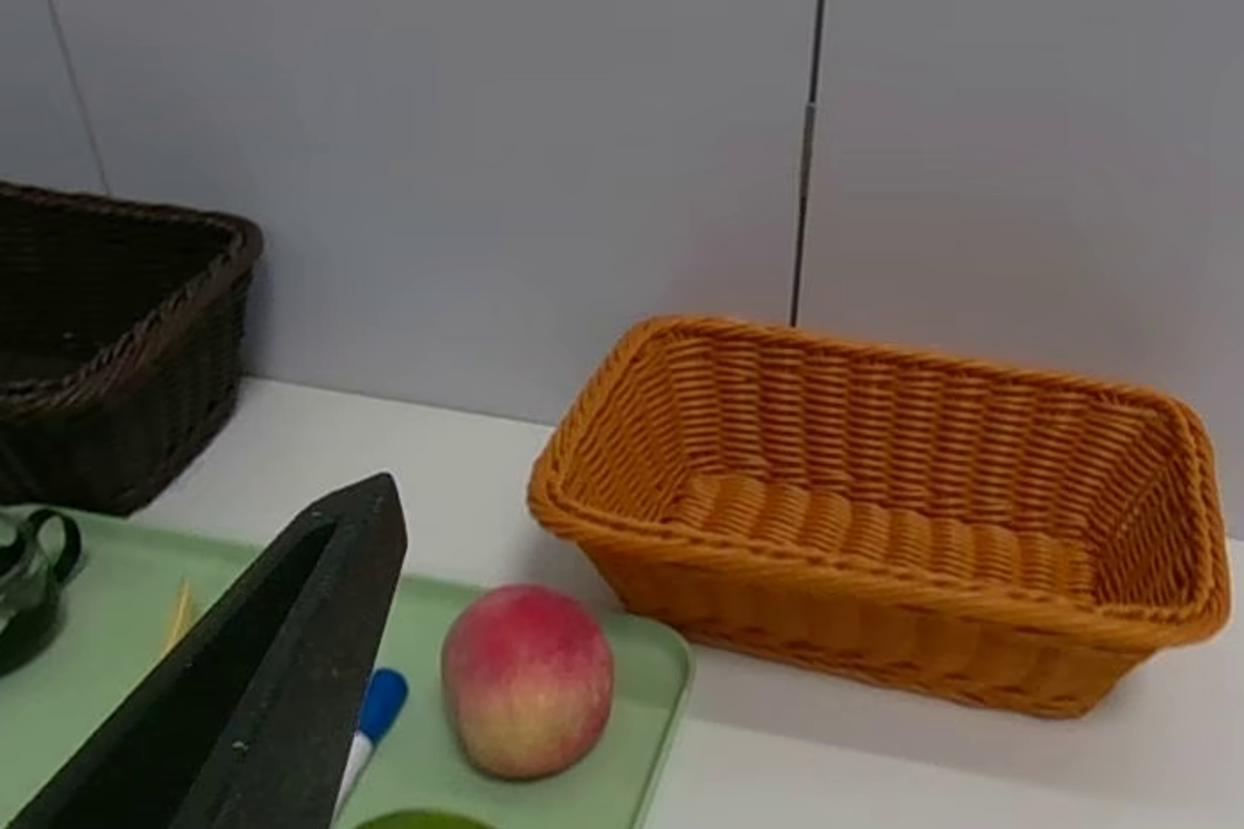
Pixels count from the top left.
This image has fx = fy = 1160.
- Depth estimate for the basket located at (906, 519), please.
- 624 mm
- What would a ruler say the basket located at (906, 519) is, lengthwise?
- 291 mm
- How wide is the peach, so I know how far to open the claw?
- 66 mm
